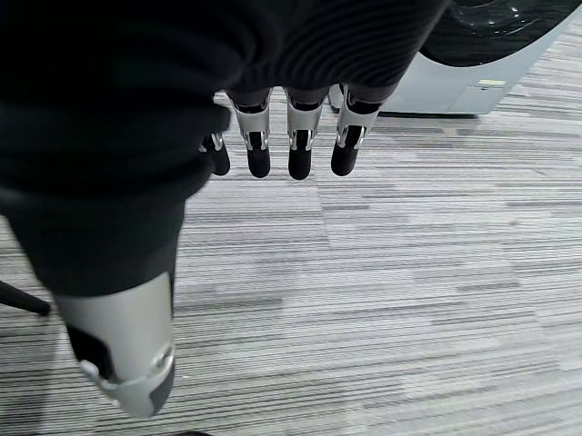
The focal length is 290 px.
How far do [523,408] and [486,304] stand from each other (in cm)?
20.0

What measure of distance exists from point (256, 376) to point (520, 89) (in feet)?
4.335

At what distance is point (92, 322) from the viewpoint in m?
0.060

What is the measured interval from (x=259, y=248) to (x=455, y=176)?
595 mm

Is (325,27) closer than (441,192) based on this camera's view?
Yes

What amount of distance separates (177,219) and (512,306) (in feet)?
2.671

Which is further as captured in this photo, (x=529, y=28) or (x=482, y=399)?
(x=529, y=28)

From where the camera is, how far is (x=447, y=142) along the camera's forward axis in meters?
0.872

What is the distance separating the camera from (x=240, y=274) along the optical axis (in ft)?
2.029

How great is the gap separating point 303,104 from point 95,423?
596 millimetres

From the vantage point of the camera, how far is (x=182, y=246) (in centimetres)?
63.3

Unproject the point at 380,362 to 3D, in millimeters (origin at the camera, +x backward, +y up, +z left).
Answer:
(-553, -256, -201)

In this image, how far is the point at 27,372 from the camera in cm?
49.4

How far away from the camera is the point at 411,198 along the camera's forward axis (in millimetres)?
757

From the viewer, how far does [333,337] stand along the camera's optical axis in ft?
1.872

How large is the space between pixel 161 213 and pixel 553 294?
919 millimetres

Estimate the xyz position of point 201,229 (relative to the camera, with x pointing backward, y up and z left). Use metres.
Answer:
(-0.660, 0.003, 0.173)

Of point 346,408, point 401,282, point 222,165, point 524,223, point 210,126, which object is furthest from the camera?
point 524,223

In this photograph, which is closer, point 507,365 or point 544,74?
point 507,365

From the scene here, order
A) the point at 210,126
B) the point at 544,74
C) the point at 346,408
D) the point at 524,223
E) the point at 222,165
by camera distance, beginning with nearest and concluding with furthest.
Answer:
the point at 210,126 < the point at 222,165 < the point at 346,408 < the point at 524,223 < the point at 544,74

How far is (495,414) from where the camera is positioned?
53.0cm

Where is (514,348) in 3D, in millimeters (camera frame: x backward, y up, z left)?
(-594, -246, -496)

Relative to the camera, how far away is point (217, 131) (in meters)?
0.067
